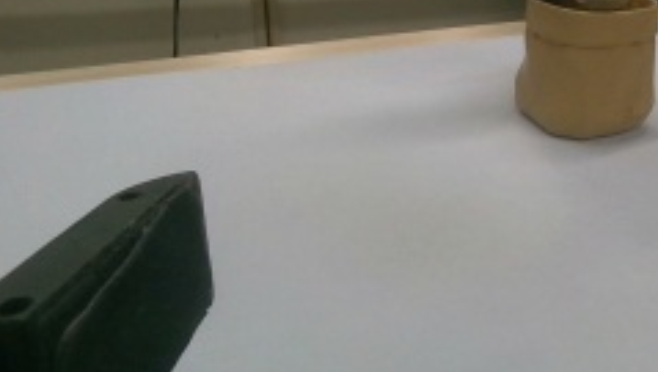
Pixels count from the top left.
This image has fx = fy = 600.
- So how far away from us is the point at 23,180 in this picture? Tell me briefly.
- From the viewpoint of this photo, the point at 23,180 is 32.4 centimetres away.
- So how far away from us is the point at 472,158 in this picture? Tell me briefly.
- From the viewpoint of this photo, the point at 472,158 is 32.3 centimetres away.
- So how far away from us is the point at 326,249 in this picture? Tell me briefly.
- From the viewpoint of this photo, the point at 326,249 is 26.3 centimetres away.
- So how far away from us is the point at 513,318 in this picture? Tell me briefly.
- From the viewpoint of this photo, the point at 513,318 is 22.1 centimetres away.
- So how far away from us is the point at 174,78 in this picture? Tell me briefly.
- From the viewpoint of this photo, the point at 174,78 is 43.3 centimetres away.
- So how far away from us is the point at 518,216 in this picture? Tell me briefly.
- From the viewpoint of this photo, the point at 518,216 is 27.6 centimetres away.
